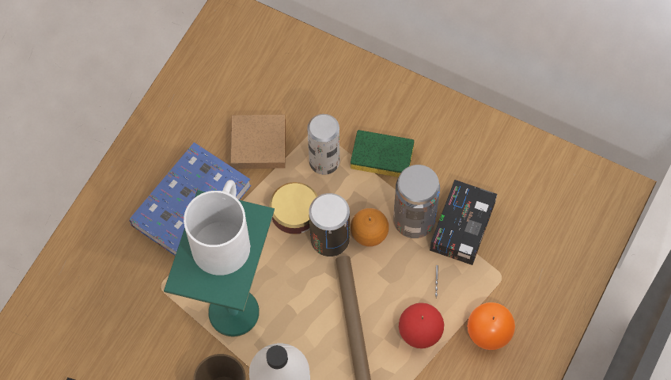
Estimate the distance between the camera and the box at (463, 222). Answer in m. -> About 2.30 metres
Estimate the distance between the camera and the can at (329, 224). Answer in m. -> About 2.22 metres
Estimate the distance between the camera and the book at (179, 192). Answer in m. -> About 2.35 metres
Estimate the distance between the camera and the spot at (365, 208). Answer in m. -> About 2.31 metres
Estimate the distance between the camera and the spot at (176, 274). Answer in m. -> About 2.01 metres
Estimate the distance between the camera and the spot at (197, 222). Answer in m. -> About 2.00 metres
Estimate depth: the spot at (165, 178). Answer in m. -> About 2.36 metres
